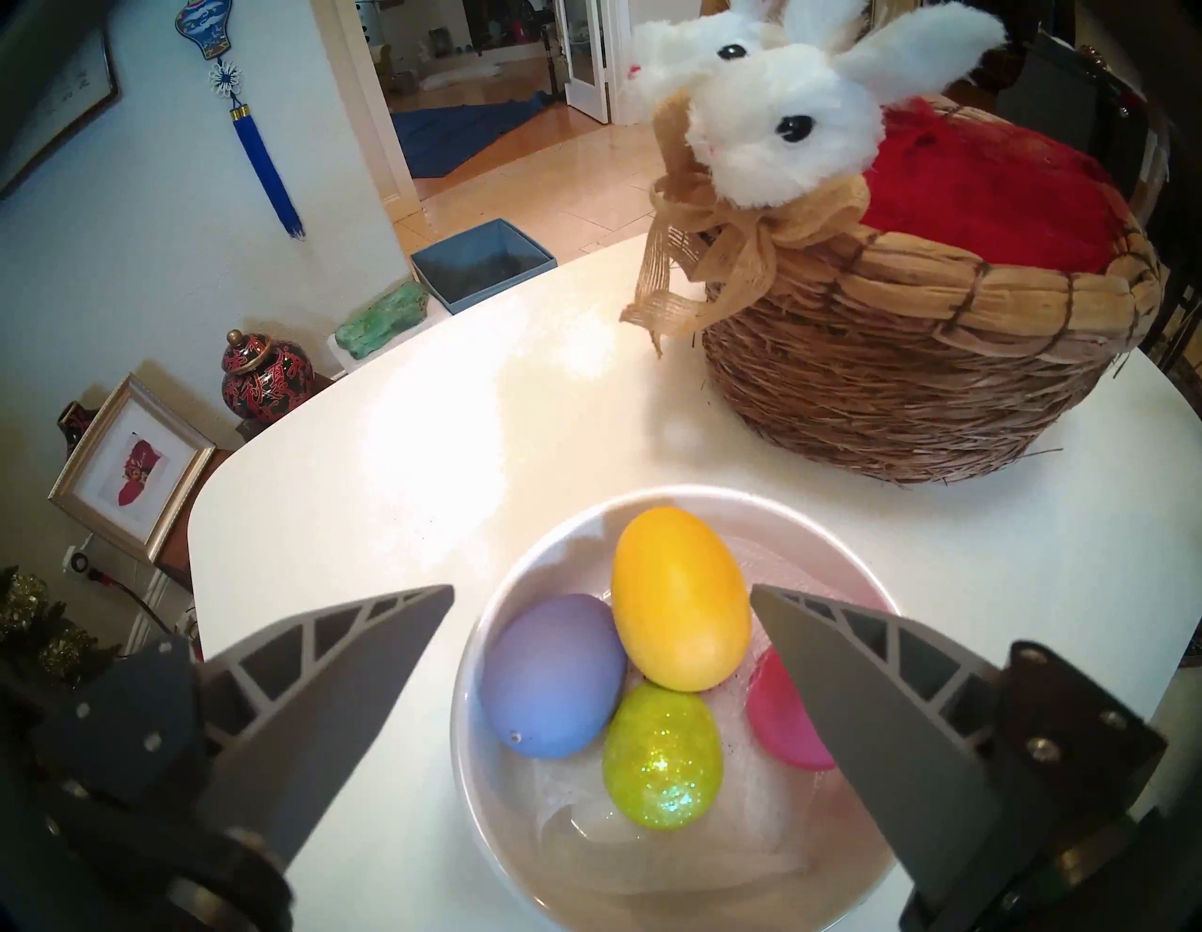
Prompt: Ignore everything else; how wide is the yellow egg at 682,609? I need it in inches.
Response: It's about 1.5 in across.

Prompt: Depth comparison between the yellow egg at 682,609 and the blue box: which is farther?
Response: The blue box, by depth.

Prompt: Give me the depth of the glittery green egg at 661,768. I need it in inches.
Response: It's roughly 4.4 in from the lens.

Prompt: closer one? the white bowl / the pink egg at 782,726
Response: The pink egg, I think.

